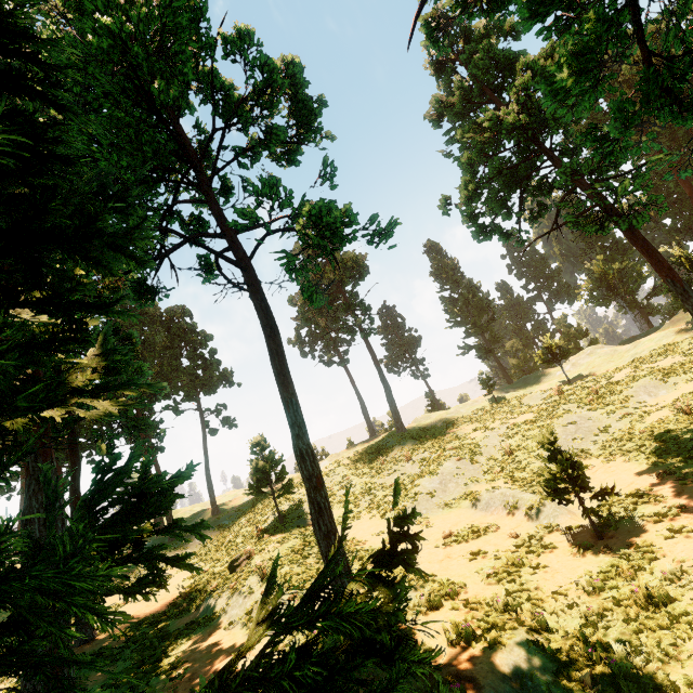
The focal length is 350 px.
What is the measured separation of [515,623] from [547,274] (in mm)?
64328

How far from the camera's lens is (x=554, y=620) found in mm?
8391

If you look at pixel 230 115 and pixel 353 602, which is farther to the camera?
pixel 230 115

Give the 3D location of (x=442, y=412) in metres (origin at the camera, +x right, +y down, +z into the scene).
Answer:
(11.81, 8.08, 42.72)

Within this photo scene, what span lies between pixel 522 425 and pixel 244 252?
881 inches

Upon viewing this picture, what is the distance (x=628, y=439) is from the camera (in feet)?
56.3

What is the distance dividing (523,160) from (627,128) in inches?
511

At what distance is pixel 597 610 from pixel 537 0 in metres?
12.9

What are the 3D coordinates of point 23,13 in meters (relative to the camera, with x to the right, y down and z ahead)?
(-2.05, -2.11, 2.20)

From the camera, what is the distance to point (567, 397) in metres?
26.1

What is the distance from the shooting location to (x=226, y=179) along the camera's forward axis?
45.1ft

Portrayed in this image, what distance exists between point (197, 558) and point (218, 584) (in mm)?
11750

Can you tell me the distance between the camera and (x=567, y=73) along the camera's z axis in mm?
5375

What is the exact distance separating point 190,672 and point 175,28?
17.1 metres

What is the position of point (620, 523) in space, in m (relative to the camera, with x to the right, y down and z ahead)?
(8.92, 5.76, 11.27)

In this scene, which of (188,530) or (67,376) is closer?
(67,376)

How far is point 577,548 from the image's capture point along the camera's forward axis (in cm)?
1110

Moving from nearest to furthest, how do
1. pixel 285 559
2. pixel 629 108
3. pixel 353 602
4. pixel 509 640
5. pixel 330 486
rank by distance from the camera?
pixel 353 602, pixel 629 108, pixel 509 640, pixel 285 559, pixel 330 486

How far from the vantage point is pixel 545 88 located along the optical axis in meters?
7.29

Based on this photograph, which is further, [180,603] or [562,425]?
[562,425]

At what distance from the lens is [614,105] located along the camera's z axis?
513cm

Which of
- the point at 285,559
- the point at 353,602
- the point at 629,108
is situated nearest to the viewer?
the point at 353,602

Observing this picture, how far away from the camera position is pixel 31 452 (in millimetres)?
1347
